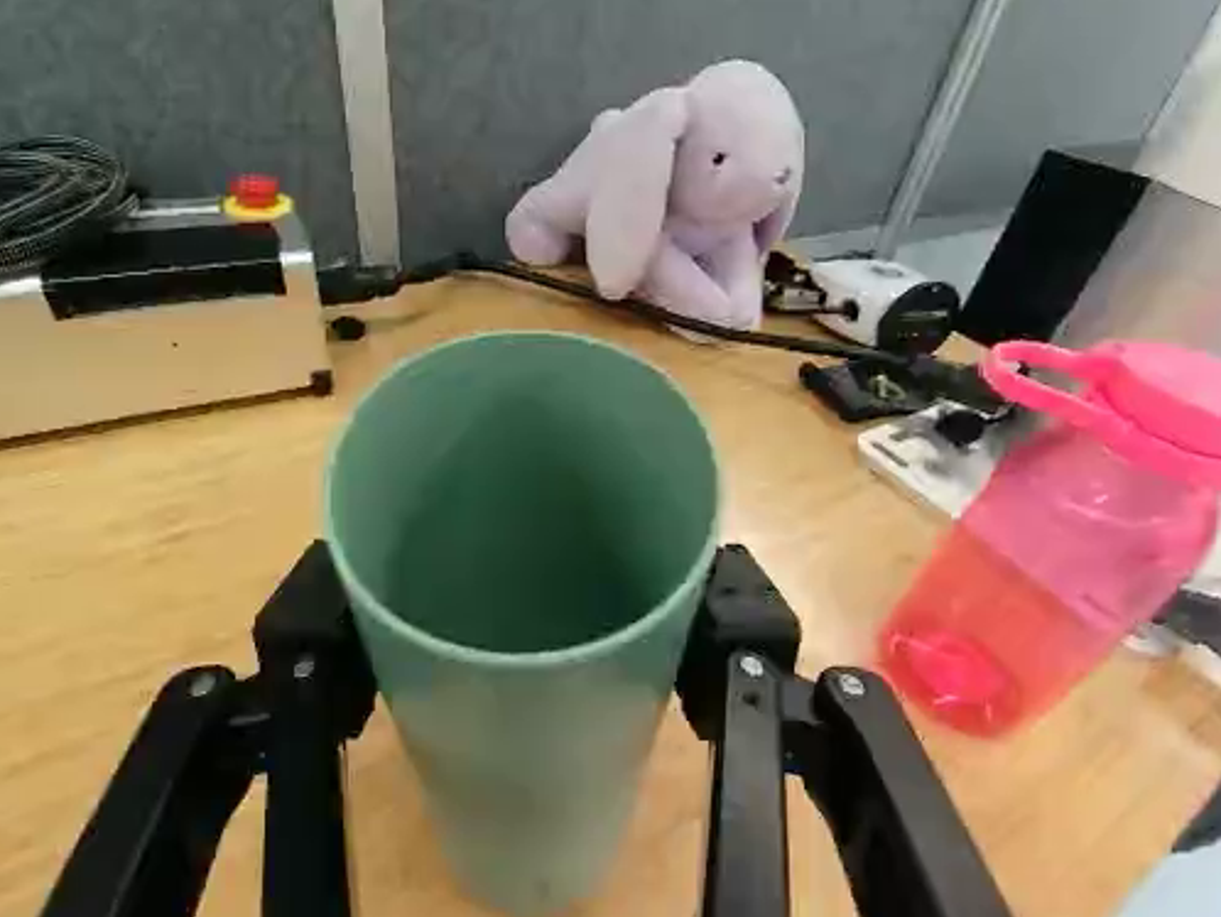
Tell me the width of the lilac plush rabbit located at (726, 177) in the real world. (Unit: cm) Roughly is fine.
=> ~20 cm
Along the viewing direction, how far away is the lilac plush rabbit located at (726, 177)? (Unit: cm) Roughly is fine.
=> ~43 cm
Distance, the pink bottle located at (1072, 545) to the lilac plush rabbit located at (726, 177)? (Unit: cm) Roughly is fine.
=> ~32 cm
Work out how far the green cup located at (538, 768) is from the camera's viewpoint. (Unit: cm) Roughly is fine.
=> ~11 cm
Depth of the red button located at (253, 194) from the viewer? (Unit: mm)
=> ~388 mm
